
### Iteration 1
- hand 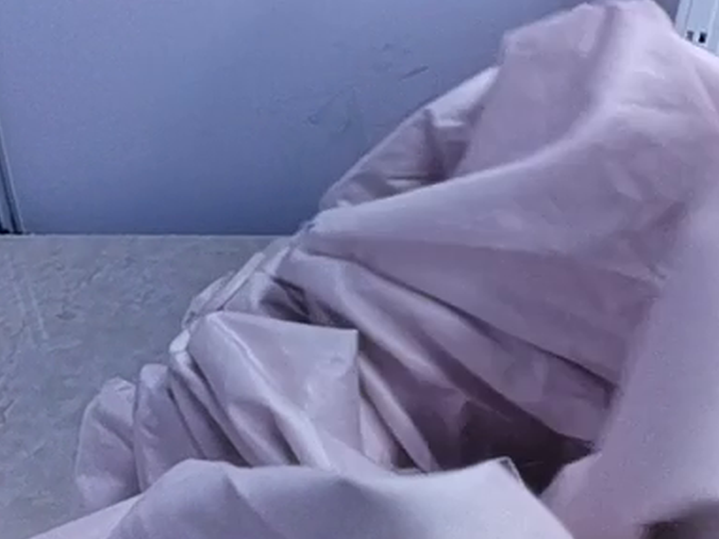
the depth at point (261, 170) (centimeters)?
Approximately 74.3 cm.
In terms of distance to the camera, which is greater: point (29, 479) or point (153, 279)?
Point (153, 279).

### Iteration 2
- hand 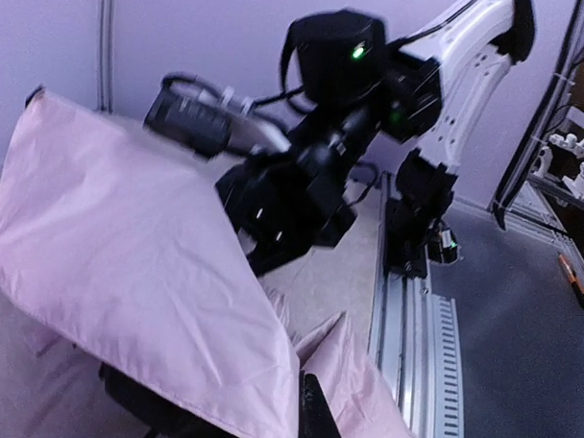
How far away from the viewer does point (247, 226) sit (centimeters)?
Approximately 21.4 cm.
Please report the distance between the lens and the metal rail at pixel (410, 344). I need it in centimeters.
Approximately 38.3 cm.
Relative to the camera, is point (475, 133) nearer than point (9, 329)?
No.

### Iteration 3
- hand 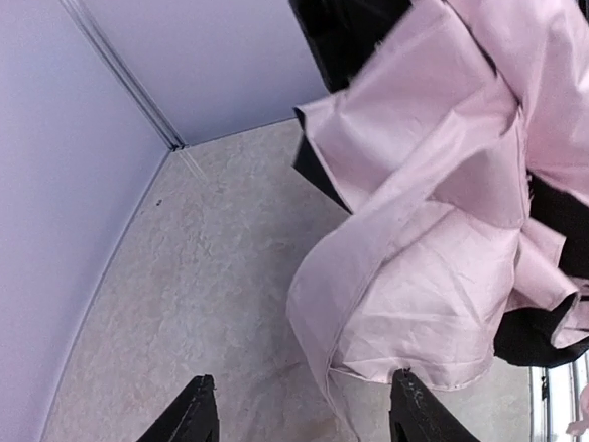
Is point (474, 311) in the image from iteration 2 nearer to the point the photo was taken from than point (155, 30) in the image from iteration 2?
Yes.
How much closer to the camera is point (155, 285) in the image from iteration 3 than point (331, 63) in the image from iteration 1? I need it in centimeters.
11.1 cm.
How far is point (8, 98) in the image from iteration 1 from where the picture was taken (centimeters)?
Approximately 75.5 cm.
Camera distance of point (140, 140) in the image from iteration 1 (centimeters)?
Approximately 75.1 cm.
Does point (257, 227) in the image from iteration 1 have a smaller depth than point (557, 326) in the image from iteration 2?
No.
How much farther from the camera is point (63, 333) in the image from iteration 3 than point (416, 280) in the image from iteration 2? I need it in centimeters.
9.8 cm.
